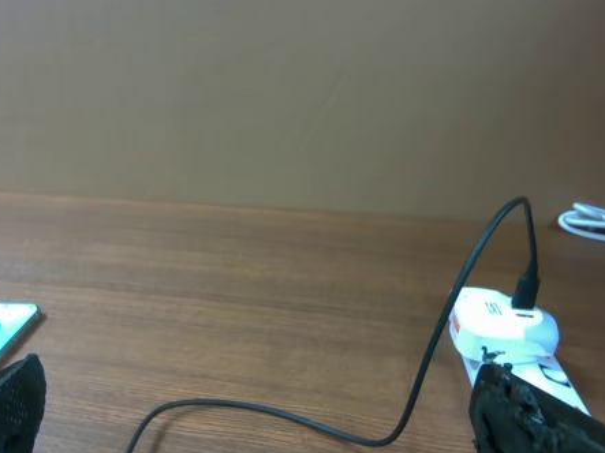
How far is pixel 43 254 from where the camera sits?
49.3 centimetres

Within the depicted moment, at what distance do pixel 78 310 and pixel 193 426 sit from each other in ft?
0.601

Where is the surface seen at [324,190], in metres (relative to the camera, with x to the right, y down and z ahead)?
(0.029, -0.051, 0.635)

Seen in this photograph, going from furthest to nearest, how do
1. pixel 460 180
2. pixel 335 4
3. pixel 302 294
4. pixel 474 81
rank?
pixel 460 180 > pixel 474 81 > pixel 335 4 > pixel 302 294

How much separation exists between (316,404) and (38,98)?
1.832ft

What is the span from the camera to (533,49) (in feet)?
1.790

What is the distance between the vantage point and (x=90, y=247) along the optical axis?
1.691 ft

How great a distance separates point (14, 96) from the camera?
1.930ft

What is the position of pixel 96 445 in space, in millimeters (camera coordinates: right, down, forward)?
(-136, 145, 281)

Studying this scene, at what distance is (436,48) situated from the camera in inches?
21.56

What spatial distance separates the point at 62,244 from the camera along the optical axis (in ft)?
1.689

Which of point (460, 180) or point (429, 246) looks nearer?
point (429, 246)

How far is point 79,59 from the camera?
0.564 metres

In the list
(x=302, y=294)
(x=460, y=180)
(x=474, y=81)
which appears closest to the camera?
(x=302, y=294)

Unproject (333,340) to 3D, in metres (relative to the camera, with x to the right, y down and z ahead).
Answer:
(0.026, 0.100, 0.393)

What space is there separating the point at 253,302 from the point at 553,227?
445 mm

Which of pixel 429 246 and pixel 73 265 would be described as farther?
pixel 429 246

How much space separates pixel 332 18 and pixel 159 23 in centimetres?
21.7

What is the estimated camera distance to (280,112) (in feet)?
1.928

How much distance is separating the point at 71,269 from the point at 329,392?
0.315 metres

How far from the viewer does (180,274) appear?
474 mm

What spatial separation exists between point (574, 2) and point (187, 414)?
1.922 ft
